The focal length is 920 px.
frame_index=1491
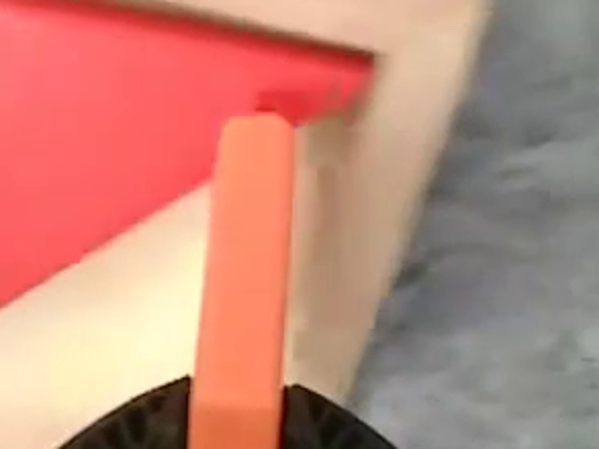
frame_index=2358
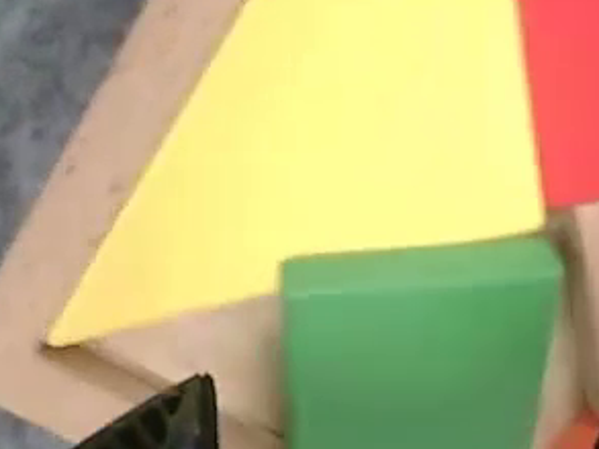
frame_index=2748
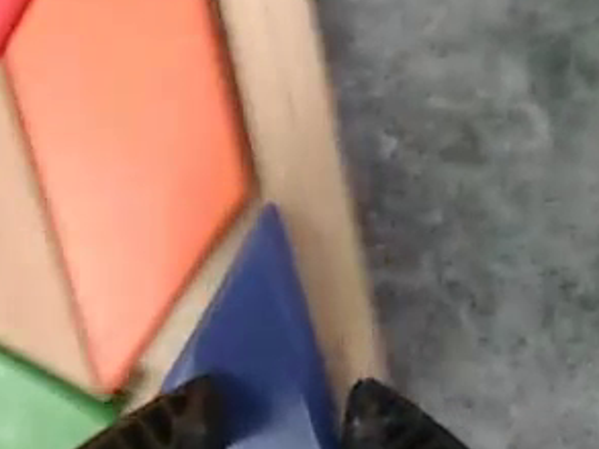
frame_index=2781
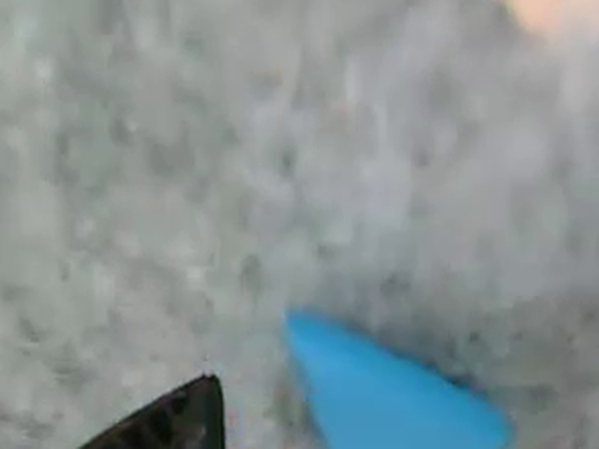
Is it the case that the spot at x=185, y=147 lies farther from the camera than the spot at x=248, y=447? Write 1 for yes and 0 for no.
0

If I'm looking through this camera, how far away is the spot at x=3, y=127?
4.7 inches

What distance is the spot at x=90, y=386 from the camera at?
5.3 inches

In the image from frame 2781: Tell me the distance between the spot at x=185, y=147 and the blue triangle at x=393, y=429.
1.8 inches

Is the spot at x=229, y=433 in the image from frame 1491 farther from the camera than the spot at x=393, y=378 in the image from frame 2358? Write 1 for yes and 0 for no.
0

